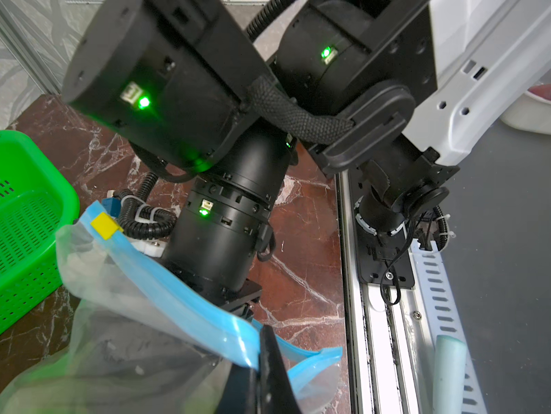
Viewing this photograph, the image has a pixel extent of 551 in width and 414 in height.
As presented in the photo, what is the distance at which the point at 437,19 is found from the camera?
0.341 feet

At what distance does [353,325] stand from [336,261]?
0.079 m

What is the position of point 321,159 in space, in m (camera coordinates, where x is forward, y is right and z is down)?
(0.122, 0.024, -0.023)

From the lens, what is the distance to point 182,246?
0.131 meters

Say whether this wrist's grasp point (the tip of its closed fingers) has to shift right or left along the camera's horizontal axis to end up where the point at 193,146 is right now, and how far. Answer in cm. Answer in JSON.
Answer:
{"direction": "left", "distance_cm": 3.2}

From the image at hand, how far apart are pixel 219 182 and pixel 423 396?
1.016 feet

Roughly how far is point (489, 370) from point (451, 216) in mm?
194

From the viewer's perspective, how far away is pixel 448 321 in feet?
0.990

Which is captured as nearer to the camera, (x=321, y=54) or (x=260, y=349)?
(x=260, y=349)

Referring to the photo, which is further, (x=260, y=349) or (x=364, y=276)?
(x=364, y=276)

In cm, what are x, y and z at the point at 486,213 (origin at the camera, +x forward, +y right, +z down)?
(38.7, 33.3, 1.0)

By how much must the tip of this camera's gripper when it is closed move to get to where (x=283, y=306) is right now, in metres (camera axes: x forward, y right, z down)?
(0.210, 0.015, 0.072)

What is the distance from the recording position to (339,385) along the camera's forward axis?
0.867 ft

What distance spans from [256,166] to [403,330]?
0.285 meters

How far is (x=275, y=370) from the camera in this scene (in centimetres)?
7.0

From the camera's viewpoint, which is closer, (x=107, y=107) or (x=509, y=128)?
(x=107, y=107)

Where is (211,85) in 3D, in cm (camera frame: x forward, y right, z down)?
(9.5, -2.7, -4.8)

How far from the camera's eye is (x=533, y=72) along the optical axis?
0.593 ft

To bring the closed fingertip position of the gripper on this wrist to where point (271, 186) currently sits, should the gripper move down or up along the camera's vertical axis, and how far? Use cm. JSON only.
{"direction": "up", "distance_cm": 6.2}

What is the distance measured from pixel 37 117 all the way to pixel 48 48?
15.9cm

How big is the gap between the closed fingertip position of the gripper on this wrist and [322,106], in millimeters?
104

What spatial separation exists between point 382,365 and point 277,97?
0.992 ft

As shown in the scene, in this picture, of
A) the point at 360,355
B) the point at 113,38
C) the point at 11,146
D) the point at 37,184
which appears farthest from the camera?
the point at 37,184

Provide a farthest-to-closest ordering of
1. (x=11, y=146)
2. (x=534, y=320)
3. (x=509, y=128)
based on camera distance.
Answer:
(x=509, y=128), (x=11, y=146), (x=534, y=320)

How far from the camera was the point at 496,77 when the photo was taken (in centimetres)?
18.3

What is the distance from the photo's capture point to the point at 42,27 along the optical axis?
47.8 centimetres

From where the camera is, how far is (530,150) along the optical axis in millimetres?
463
